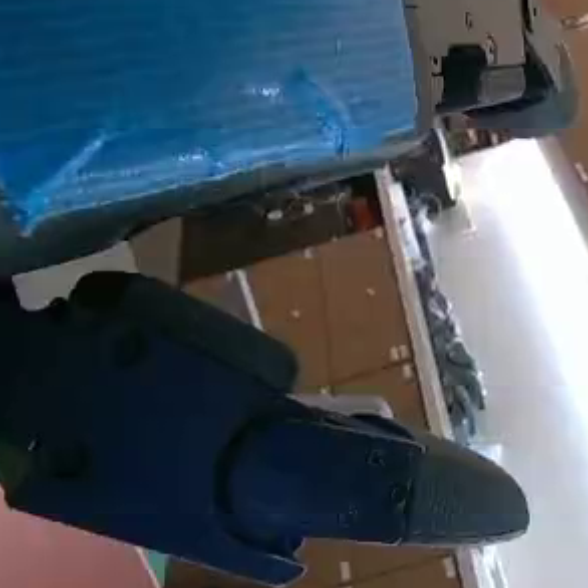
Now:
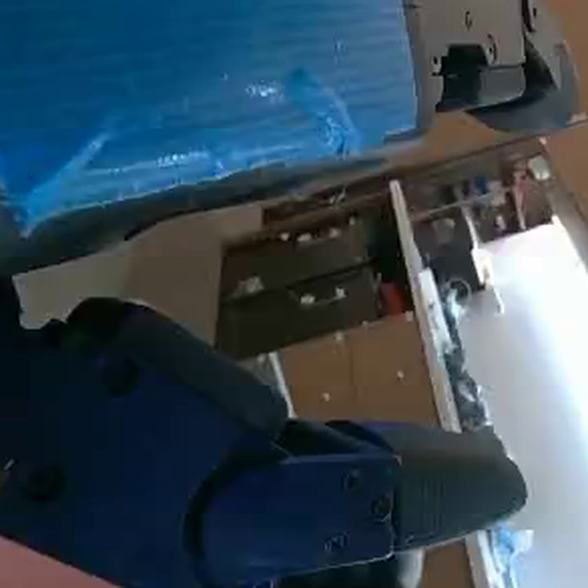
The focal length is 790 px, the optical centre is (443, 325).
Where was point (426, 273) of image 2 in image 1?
[396, 188]
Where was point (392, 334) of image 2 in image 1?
[362, 251]
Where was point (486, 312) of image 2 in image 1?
[457, 228]
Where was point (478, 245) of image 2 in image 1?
[449, 160]
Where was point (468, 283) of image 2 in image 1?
[439, 199]
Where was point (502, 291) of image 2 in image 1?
[474, 208]
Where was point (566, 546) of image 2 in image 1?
[535, 461]
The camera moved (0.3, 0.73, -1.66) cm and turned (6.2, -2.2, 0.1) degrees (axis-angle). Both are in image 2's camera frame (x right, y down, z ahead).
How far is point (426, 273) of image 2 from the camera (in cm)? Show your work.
Match in image 1: (396, 188)
Lens distortion: small
Without the rotation = (396, 188) rotated by (-6.2, 2.2, -0.1) degrees = (427, 275)
Parallax in y = 275 - 273 = 2 px, too small to triangulate
Depth ~ 333.9 cm
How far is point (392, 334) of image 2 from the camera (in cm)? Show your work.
Match in image 1: (362, 251)
Lens distortion: small
Without the rotation = (362, 251) rotated by (-6.2, 2.2, -0.1) degrees = (393, 337)
Parallax in y = 337 - 334 = 3 px, too small to triangulate
Depth ~ 287.1 cm
